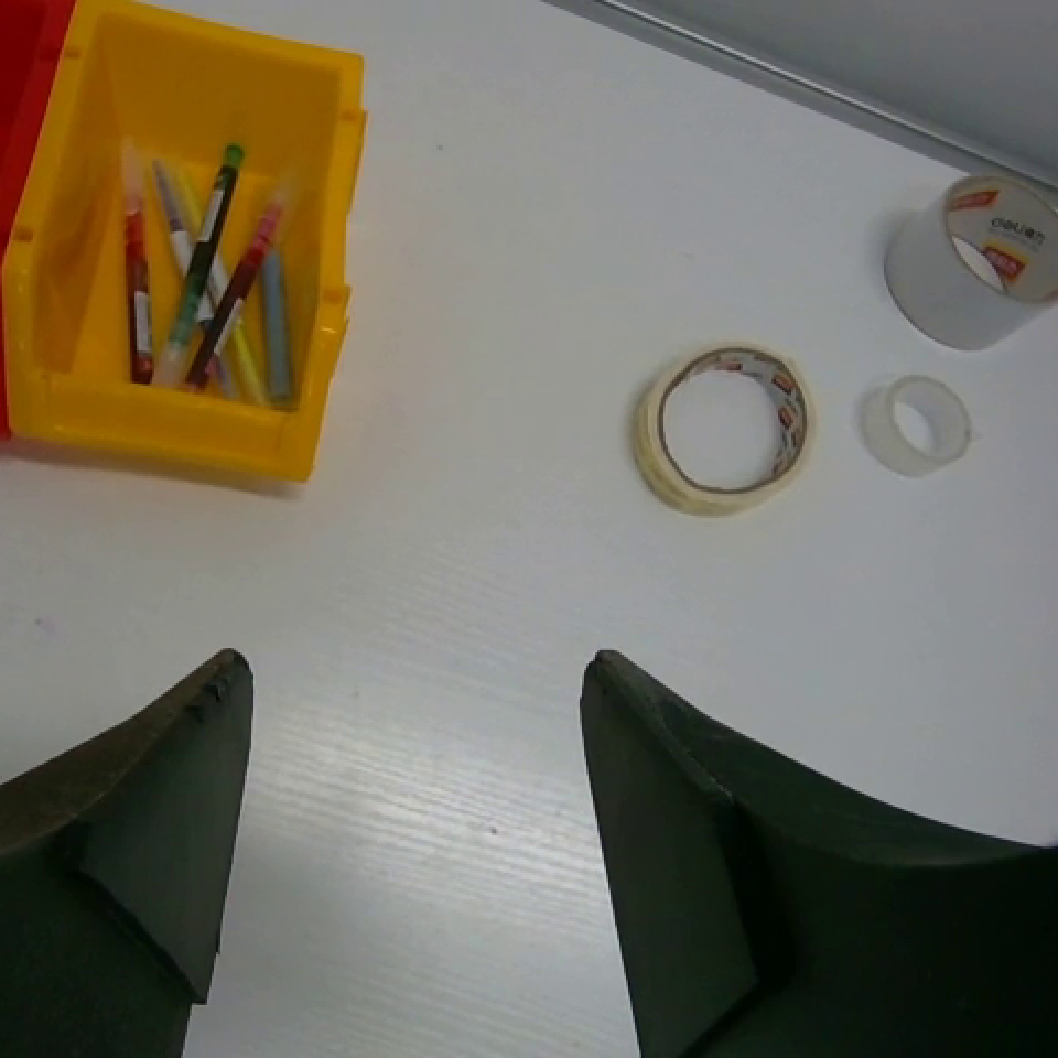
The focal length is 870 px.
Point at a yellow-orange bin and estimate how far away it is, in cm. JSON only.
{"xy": [175, 82], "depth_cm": 37.6}
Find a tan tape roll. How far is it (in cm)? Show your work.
Location: (752, 362)
Edge pixels: (688, 358), (760, 502)
Size in pixels = √((760 − 688)² + (502 − 358)²) = 161 px
Actual size ≈ 8.0 cm
Depth = focal length × actual size / size in pixels = 870 × 8.0 / 161 = 43.2 cm
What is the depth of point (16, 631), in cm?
34.5
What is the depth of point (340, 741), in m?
0.356
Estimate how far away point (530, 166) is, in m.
0.470
